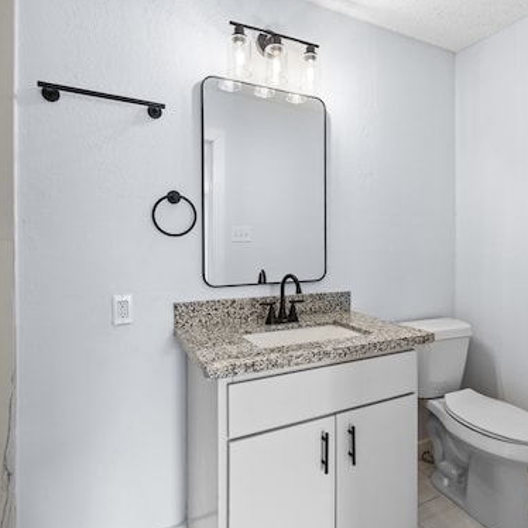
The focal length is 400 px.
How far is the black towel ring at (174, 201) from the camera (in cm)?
158.2
